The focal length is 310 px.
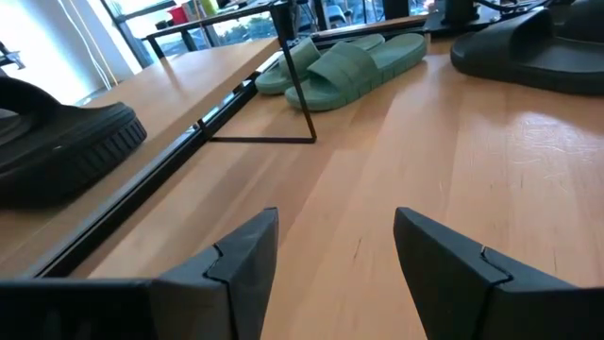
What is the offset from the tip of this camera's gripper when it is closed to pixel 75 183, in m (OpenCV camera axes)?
(-0.133, -0.014, 0.053)

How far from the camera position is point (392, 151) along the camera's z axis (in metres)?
0.36

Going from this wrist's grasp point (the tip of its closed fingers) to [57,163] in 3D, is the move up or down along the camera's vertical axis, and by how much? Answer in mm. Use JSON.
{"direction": "up", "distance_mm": 24}

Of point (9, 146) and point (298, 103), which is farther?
point (298, 103)

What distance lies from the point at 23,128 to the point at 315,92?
0.37 metres

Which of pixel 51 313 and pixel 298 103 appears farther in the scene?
pixel 298 103

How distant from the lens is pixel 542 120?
1.098 feet

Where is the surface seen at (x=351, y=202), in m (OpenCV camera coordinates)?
(0.049, 0.030, 0.318)

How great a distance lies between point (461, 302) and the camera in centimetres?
6.8

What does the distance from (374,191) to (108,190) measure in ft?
0.77

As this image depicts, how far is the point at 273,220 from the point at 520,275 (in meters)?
0.07

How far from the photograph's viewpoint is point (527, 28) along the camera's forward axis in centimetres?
40.2

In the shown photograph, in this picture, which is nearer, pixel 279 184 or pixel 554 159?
pixel 554 159

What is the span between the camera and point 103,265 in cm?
34.5

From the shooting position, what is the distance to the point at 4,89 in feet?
0.75

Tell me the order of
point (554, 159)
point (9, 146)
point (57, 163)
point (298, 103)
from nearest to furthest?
point (57, 163), point (9, 146), point (554, 159), point (298, 103)

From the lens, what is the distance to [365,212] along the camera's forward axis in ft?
0.99

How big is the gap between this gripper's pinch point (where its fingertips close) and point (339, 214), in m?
0.20

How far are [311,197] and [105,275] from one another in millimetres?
243

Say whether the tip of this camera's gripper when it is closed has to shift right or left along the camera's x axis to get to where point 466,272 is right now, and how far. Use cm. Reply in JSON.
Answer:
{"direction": "right", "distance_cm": 2.5}

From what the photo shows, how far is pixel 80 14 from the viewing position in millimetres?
3527

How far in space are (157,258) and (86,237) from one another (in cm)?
11.6

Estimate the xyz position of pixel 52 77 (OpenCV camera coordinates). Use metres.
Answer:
(-2.903, -1.099, 3.475)

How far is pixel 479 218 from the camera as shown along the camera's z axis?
260 mm

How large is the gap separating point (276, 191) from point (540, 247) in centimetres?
25.5

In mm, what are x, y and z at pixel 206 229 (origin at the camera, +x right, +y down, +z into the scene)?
(-112, 64, 346)

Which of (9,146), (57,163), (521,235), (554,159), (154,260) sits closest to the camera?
(57,163)
